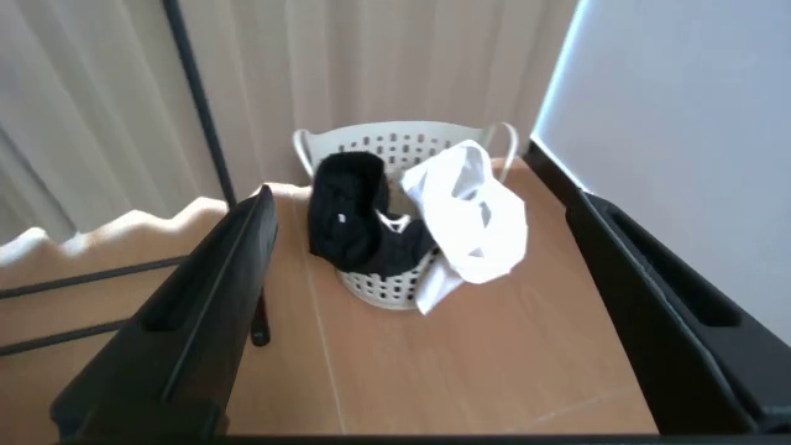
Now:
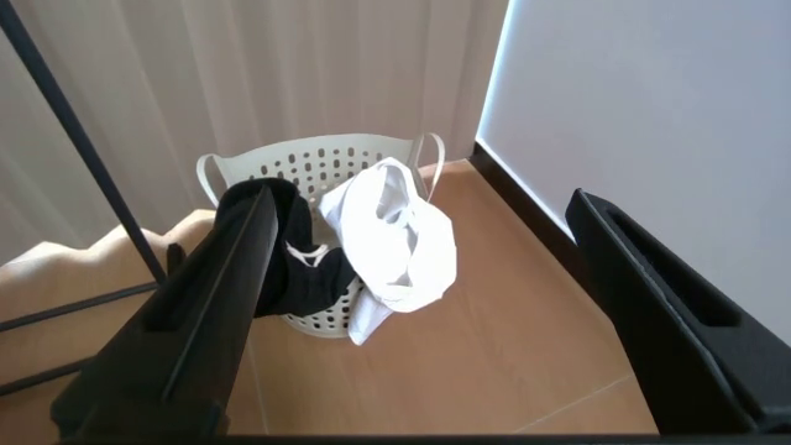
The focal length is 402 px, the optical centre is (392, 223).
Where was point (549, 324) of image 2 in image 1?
[599, 315]
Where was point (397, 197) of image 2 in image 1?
[472, 178]
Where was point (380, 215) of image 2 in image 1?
[454, 194]
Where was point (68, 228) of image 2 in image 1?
[158, 197]
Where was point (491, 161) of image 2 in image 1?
[546, 159]
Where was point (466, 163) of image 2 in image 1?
[519, 161]
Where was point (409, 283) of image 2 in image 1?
[482, 256]
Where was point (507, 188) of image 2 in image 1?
[559, 186]
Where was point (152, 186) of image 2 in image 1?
[234, 161]
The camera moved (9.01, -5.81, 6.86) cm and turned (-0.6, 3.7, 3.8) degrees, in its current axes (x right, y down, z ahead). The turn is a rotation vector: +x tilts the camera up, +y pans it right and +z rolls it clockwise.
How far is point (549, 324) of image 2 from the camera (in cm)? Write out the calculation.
In image 1: (599, 315)
Lens distortion: small
With the camera's turn undone = (599, 315) rotated by (0.6, -3.7, -3.8) degrees = (572, 295)
Disparity in y = 295 - 324 = -29 px
Pixels from centre = 295 - 223 = 72 px
Depth = (focal length * move down - pixels from centre * move ahead) / disparity = (402 * (-5.81) - 72 * 6.86) / (-29) = (-2335.62 - 493.92) / (-29) = -2829.54 / (-29) = 97.6 cm
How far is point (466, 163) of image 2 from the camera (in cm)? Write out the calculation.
In image 1: (519, 161)
Lens distortion: small
With the camera's turn undone = (519, 161) rotated by (0.6, -3.7, -3.8) degrees = (487, 151)
Disparity in x = 487 - 466 = 21 px
Pixels from centre = 487 - 392 = 95 px
Depth = (focal length * move right - pixels from centre * move ahead) / disparity = (402 * 9.01 - 95 * 6.86) / 21 = (3622.02 - 651.7) / 21 = 2970.32 / 21 = 141.4 cm
